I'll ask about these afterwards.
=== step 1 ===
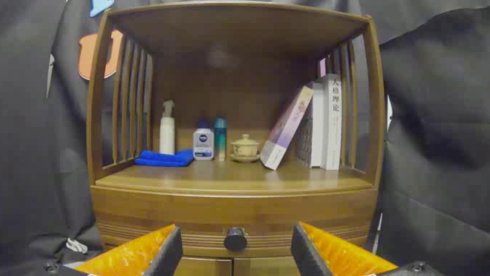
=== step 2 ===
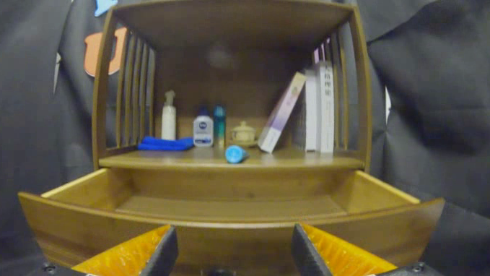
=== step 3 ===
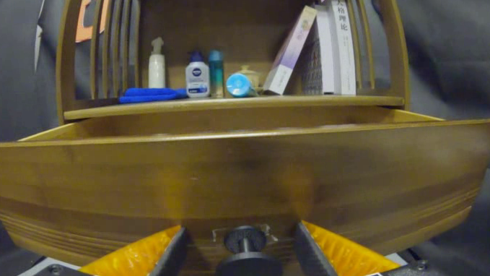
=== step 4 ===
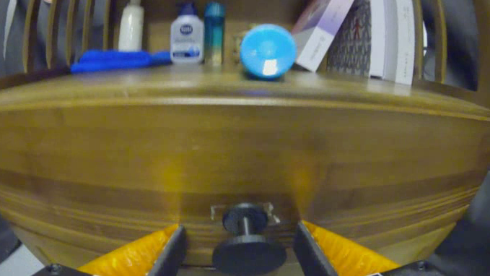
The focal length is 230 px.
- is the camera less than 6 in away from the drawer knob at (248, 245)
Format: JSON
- {"value": true}
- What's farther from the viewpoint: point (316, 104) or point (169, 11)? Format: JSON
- {"value": "point (169, 11)"}
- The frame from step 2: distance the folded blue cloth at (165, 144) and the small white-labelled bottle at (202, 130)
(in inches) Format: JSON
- {"value_in": 5.6}
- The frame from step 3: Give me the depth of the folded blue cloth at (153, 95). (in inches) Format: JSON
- {"value_in": 18.7}
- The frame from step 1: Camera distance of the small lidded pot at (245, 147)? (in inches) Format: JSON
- {"value_in": 25.6}
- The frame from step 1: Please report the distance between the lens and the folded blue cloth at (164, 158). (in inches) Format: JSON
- {"value_in": 22.5}
